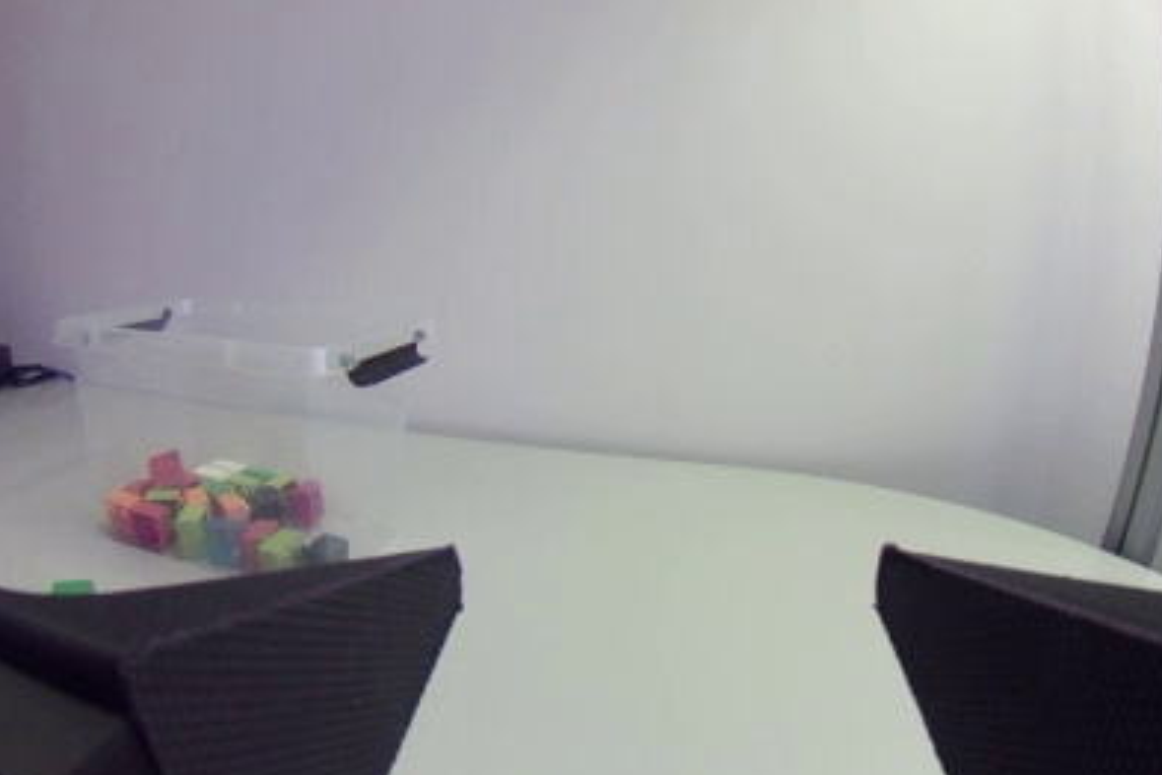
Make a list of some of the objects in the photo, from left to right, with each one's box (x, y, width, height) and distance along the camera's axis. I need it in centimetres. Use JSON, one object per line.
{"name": "clear plastic bin", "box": [53, 299, 373, 263], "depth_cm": 35.1}
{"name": "red block", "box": [130, 500, 44, 53], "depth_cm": 39.0}
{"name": "green block", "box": [174, 506, 33, 53], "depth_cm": 38.7}
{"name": "green block", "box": [257, 529, 48, 42], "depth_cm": 38.7}
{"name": "red block", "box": [290, 479, 35, 50], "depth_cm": 37.4}

